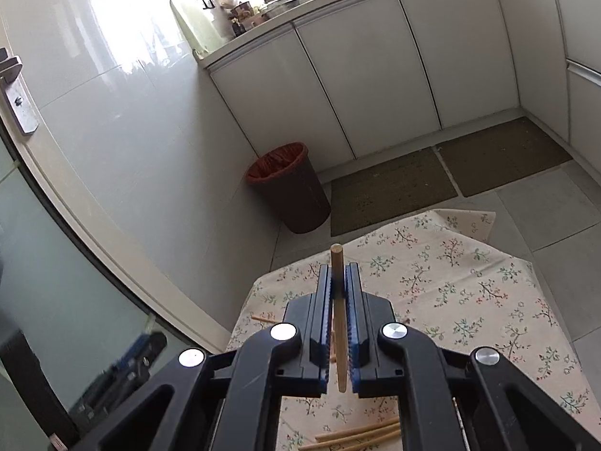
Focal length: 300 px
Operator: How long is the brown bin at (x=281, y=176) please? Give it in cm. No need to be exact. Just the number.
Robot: 37
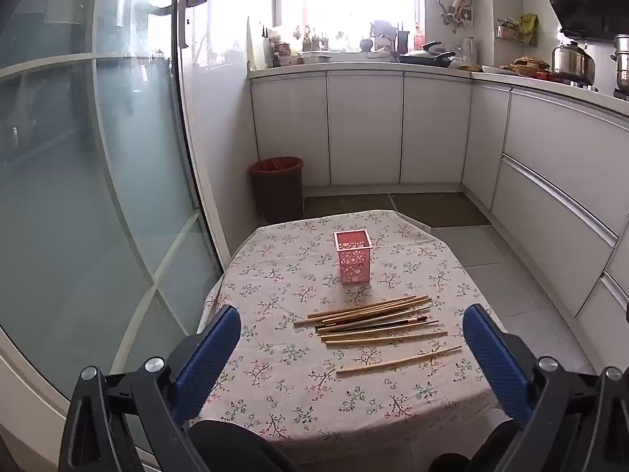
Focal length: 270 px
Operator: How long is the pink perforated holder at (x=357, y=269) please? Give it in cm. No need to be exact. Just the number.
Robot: 13
